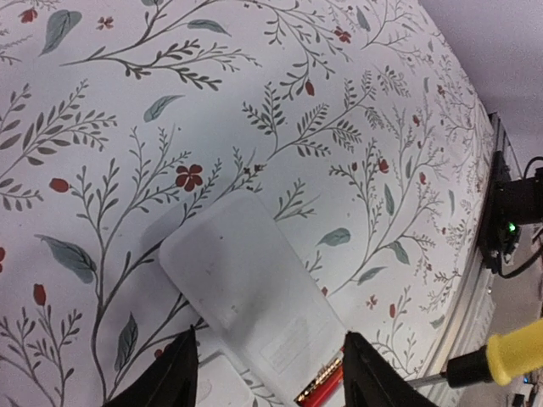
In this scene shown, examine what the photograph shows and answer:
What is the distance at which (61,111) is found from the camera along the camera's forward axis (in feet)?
0.36

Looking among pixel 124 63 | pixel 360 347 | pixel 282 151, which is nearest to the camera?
pixel 360 347

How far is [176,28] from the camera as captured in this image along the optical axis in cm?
14.3

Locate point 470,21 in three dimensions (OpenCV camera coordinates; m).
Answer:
(0.325, -0.289, 0.328)

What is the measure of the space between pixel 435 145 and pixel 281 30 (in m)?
0.19

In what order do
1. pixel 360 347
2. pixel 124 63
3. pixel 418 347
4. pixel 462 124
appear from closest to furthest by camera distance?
pixel 360 347 < pixel 124 63 < pixel 418 347 < pixel 462 124

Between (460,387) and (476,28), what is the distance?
50.6 centimetres

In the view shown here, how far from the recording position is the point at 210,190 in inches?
5.51

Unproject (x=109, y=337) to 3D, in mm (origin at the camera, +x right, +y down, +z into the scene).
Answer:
(-71, 61, 106)

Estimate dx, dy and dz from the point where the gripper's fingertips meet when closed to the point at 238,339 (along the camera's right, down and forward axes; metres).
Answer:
(-0.014, 0.010, 0.025)

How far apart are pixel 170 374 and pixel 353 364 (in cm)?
5.6

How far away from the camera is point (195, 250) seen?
0.378ft

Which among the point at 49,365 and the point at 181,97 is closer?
the point at 49,365

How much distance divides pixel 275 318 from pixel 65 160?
12.1 cm

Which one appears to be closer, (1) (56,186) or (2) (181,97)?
(1) (56,186)

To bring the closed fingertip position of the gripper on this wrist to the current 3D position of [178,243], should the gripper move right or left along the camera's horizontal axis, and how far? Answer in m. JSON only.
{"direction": "left", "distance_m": 0.037}

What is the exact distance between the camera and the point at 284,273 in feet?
0.44

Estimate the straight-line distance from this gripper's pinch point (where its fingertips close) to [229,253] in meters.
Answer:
0.04

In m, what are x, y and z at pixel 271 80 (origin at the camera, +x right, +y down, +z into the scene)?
(0.001, -0.074, 0.168)

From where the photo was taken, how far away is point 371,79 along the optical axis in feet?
0.72

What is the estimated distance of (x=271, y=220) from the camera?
13.5 centimetres

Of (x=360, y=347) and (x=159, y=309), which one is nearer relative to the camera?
(x=360, y=347)

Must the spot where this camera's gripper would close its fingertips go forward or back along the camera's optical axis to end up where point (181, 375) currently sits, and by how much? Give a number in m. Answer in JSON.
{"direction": "back", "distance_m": 0.019}

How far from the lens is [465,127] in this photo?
12.14 inches

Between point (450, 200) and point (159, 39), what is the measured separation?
0.939 feet

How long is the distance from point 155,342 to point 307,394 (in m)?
0.09

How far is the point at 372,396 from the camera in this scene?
0.06m
